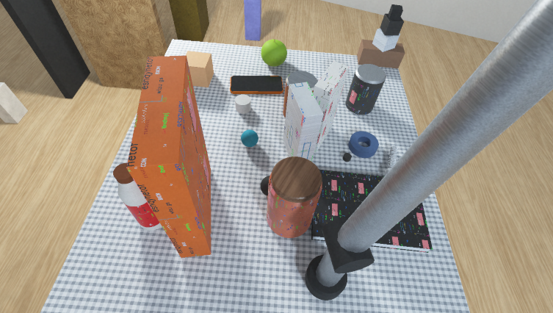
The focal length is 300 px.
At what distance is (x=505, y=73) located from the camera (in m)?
0.172

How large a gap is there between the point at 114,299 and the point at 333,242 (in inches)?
14.79

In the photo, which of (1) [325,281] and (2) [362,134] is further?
(2) [362,134]

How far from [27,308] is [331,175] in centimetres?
143.4

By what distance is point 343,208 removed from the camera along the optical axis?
0.593 meters

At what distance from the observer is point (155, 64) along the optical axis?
41.3cm

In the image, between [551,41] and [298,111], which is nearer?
[551,41]

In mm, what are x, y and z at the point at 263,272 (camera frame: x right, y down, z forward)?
(-23, 204, 529)

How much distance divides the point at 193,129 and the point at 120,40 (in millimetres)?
1691

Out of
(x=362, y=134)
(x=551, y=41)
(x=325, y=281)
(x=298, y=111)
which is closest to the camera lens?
(x=551, y=41)

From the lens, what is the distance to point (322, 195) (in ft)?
1.998

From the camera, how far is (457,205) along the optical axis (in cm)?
166.2

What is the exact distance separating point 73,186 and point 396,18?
1702mm

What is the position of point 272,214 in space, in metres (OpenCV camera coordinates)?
(-0.007, 0.101, 0.524)

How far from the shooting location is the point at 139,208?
49.4cm

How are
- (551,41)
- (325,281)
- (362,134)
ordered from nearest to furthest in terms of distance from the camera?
(551,41)
(325,281)
(362,134)

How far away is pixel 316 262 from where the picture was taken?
50.9cm

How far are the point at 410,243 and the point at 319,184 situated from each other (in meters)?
0.235

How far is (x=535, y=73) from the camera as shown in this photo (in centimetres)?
16.3

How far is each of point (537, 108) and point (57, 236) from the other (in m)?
3.154

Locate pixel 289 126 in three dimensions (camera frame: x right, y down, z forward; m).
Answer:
(0.028, -0.064, 0.631)

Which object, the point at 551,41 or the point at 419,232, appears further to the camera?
the point at 419,232

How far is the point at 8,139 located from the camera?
5.808 feet
